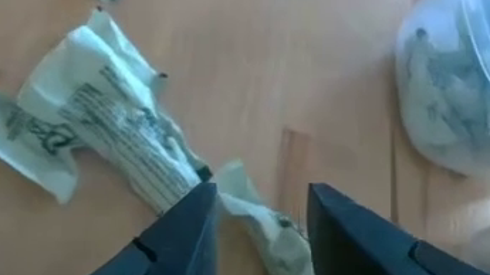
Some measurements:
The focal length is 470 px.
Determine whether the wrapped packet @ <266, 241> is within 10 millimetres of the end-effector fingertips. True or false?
false

